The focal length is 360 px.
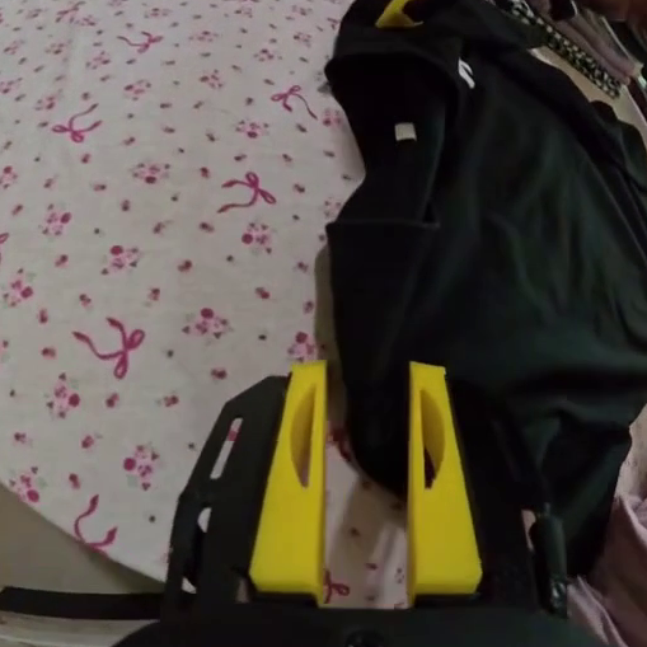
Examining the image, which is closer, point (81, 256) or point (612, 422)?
point (81, 256)

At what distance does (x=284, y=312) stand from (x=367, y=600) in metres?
0.163

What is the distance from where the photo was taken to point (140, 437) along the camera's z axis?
0.483ft

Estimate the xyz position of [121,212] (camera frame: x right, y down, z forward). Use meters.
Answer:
(-0.105, -0.059, 0.169)

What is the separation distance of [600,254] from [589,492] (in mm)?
247

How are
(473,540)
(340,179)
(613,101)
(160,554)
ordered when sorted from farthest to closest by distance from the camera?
(613,101) → (340,179) → (160,554) → (473,540)

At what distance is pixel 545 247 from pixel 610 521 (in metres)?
0.251

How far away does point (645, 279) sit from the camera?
341mm

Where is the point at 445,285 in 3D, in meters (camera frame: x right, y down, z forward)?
(0.075, -0.025, 0.215)

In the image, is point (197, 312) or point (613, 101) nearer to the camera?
point (197, 312)

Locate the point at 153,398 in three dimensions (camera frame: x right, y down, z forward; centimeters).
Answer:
(-7.9, 3.2, 15.4)

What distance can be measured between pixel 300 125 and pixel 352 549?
0.253m

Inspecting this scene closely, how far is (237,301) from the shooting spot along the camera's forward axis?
17.7 centimetres

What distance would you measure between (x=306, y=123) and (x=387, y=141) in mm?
53

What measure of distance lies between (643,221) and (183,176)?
1.844ft

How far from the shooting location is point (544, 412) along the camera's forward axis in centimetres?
21.5

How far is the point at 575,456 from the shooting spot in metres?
0.217

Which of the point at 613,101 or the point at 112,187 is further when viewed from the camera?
the point at 613,101

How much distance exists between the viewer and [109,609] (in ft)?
0.420

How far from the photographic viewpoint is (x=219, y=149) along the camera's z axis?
0.639ft

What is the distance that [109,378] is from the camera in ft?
0.491

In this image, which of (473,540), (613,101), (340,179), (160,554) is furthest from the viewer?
(613,101)

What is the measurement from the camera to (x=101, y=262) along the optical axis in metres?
0.160
